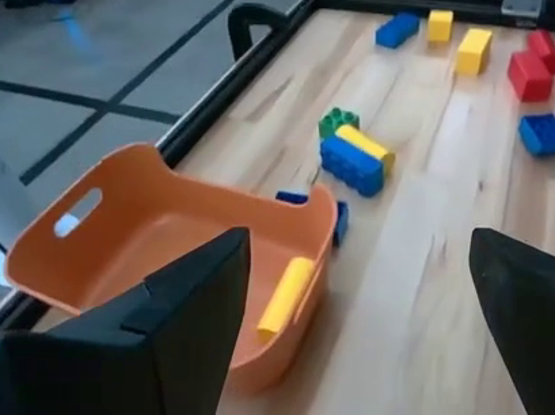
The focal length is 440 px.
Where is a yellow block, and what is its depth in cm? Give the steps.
Position in the image: (348, 132)
Endpoints: (342, 125), (392, 166)
Size in the image = sqrt((392 - 342)^2 + (166 - 125)^2) = 65 px
Physical size: about 6.6 cm
Depth = focal length * physical size / size in the image = 440 * 6.6 / 65 = 44.7 cm
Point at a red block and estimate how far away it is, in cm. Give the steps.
Position in the image: (531, 77)
Endpoints: (508, 76), (551, 76)
Size in the image = 551 - 508 = 43 px
Physical size: about 4.9 cm
Depth = focal length * physical size / size in the image = 440 * 4.9 / 43 = 50.1 cm
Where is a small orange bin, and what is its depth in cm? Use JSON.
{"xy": [160, 212], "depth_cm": 39.7}
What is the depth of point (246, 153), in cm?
46.9
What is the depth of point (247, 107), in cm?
52.8
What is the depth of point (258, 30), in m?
0.668
